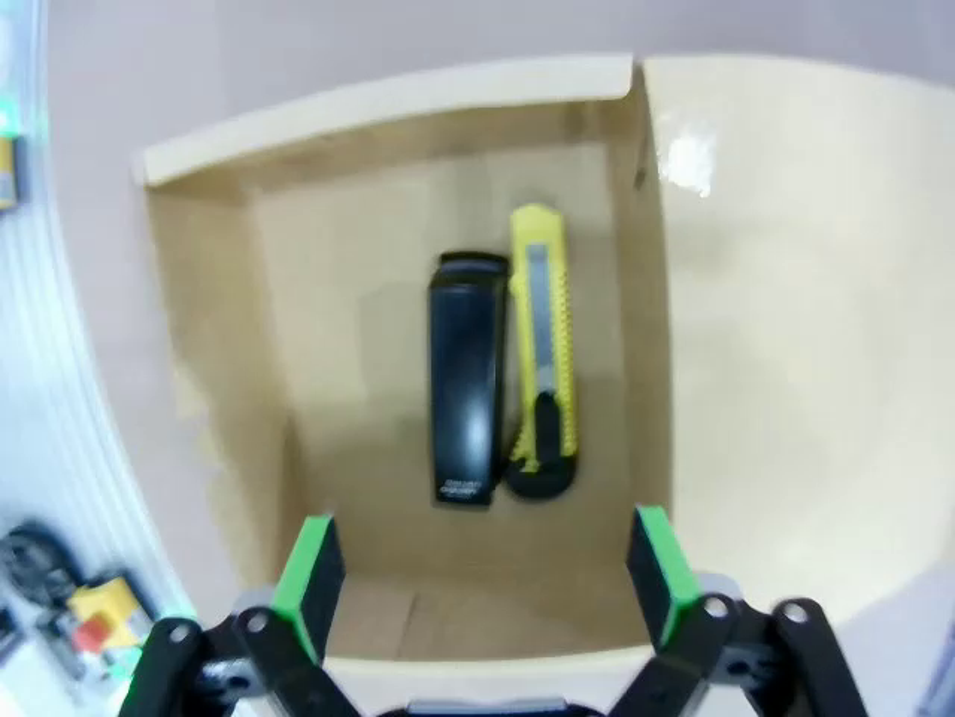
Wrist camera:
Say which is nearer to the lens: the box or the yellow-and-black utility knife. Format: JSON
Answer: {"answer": "box"}
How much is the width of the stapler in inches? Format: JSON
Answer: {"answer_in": 1.3}
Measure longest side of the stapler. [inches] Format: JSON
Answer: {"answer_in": 4.6}
